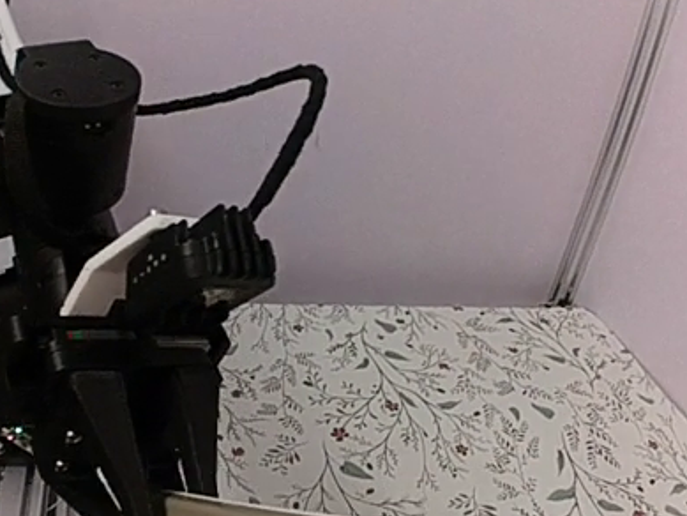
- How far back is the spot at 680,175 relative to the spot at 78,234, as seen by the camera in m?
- approx. 0.456 metres
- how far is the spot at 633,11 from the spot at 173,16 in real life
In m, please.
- approx. 0.609 metres
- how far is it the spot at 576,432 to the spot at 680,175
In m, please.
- approx. 0.374 metres
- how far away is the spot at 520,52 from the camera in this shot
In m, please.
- approx. 0.735 metres
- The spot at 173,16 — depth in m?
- approx. 0.621 metres
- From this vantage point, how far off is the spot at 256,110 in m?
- approx. 0.698 metres
